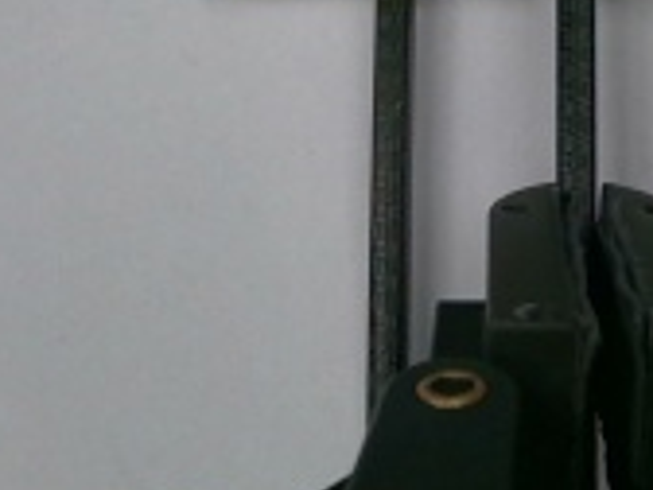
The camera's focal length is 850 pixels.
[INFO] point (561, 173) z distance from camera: 4.0 in.
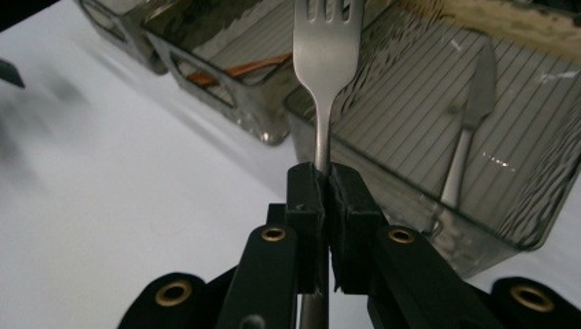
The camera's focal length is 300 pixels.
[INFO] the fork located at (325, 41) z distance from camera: 3.3 in.
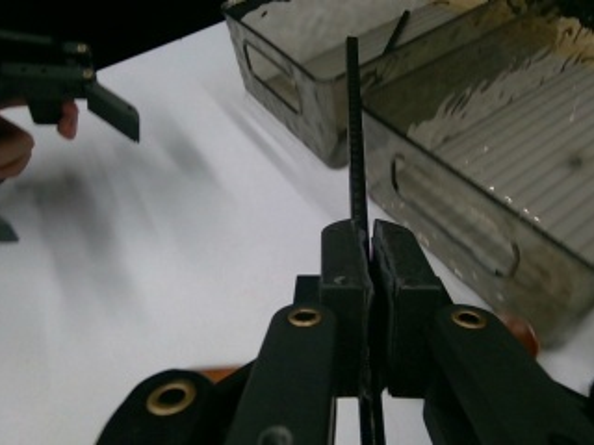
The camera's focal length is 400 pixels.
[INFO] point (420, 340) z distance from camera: 3.0 in.
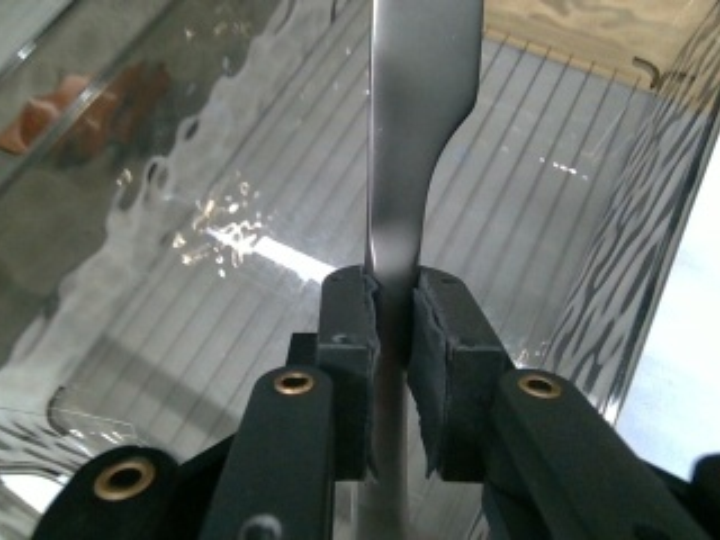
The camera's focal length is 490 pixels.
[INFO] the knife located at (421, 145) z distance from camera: 3.7 in.
